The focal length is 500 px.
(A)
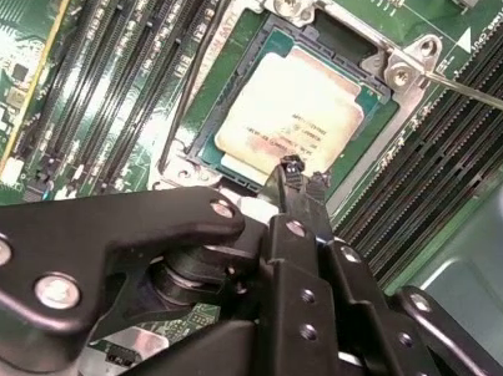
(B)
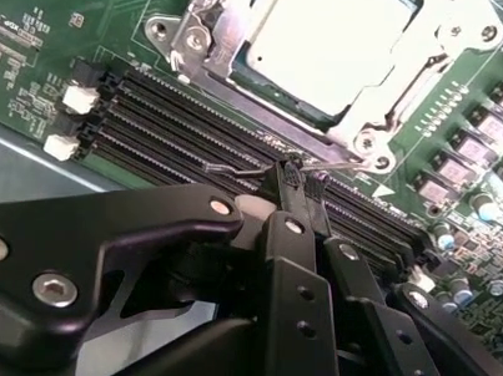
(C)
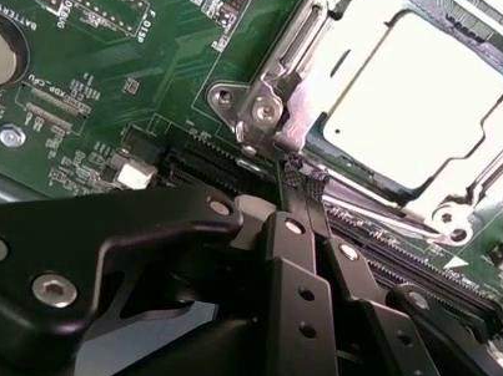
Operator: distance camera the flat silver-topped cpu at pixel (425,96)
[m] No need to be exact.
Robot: 0.14
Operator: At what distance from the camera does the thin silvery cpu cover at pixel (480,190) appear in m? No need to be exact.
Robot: 0.16
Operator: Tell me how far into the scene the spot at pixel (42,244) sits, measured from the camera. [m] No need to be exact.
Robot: 0.08
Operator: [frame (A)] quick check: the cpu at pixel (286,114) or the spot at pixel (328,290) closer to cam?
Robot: spot at pixel (328,290)
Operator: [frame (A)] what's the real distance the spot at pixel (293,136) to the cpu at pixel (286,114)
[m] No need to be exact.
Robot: 0.01
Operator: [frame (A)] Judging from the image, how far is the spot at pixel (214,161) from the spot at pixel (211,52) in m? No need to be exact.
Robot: 0.04
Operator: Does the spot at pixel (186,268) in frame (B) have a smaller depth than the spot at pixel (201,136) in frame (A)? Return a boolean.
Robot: True
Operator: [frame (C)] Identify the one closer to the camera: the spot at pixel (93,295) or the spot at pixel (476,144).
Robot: spot at pixel (93,295)
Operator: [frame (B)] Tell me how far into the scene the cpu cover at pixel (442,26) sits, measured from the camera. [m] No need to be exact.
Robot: 0.16
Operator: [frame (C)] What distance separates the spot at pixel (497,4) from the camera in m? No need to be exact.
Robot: 0.13
